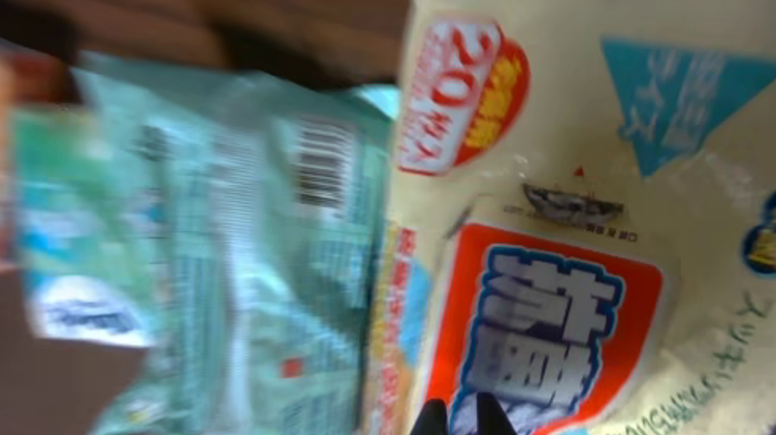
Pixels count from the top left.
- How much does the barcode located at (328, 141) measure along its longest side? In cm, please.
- about 2.6 cm
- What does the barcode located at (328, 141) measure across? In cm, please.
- about 1.5 cm
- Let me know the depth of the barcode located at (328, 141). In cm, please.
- about 14.0 cm
